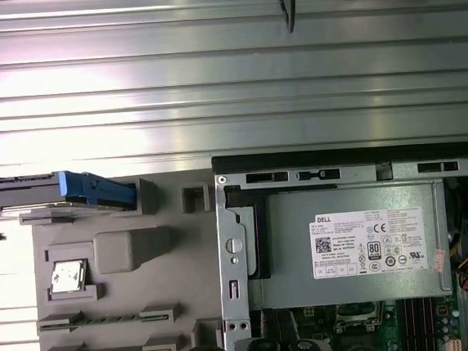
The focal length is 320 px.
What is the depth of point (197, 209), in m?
0.36
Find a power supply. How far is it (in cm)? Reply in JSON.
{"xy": [352, 246], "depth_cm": 21.6}
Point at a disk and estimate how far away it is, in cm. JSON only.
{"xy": [83, 188], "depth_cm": 22.6}
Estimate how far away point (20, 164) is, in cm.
37.6
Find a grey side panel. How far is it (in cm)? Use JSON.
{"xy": [115, 286], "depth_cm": 36.2}
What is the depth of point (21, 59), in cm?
38.1
